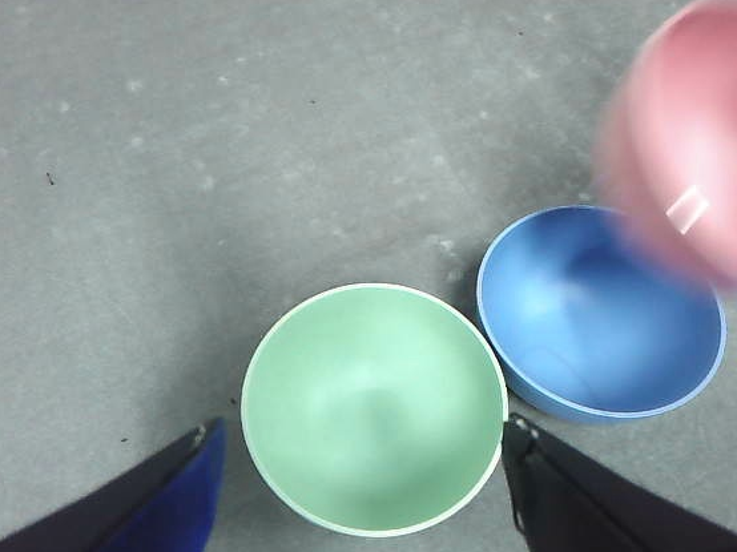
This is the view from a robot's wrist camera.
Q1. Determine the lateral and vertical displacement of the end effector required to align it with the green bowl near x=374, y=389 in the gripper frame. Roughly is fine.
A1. Right 1 centimeter and down 12 centimeters

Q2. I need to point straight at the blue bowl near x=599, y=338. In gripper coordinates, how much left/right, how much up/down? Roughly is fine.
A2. Right 16 centimeters, down 9 centimeters

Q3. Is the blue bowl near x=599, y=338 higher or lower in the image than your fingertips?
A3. Higher

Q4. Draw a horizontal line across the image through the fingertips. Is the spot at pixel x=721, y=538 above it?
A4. No

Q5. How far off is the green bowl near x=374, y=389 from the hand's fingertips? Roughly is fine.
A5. ~28 centimeters

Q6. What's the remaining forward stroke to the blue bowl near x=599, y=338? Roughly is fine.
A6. ~28 centimeters

